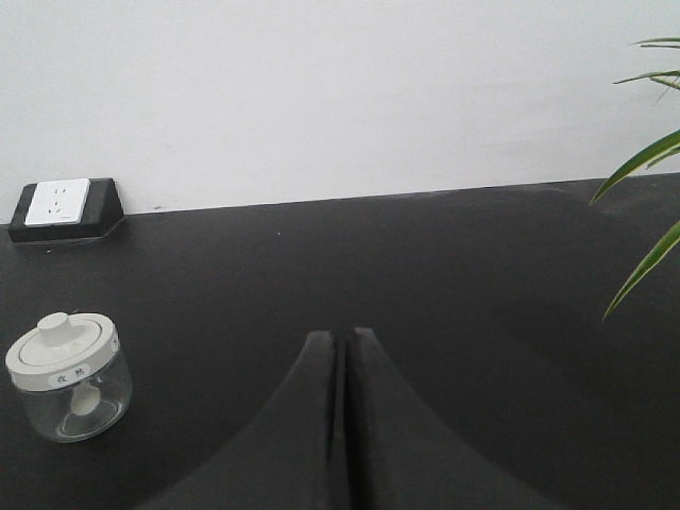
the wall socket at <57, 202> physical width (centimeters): 9.0
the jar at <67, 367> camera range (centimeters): 39.2
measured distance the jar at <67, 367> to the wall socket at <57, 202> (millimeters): 531
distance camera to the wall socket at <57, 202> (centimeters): 83.8
